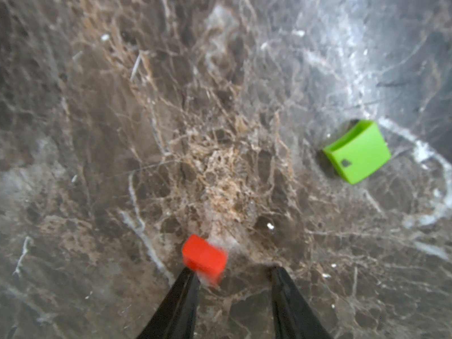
The alignment correction needed for the small red cap near (204,258) in the gripper's own frame is 0.5 in to the left and 0.6 in up.
The alignment correction needed for the green cap near (359,153) in the gripper's own frame is 1.9 in to the right and 2.4 in up.
